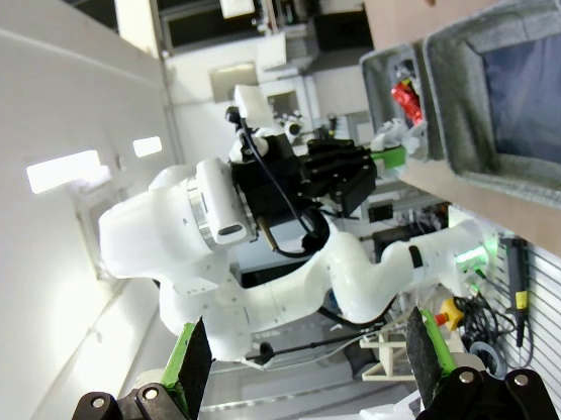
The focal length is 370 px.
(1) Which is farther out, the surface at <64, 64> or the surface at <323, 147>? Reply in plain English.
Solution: The more distant is the surface at <64, 64>.
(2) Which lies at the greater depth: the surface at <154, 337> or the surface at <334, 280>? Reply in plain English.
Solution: The surface at <154, 337> is further.
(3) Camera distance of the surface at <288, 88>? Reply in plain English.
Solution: Its depth is about 5.76 m.
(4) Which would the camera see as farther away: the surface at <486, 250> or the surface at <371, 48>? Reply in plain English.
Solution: The farther one is the surface at <371, 48>.
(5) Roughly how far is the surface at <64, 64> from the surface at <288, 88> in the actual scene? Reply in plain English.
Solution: 3.89 m
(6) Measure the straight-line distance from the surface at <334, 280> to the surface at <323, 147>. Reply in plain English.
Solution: Close to 0.46 m.
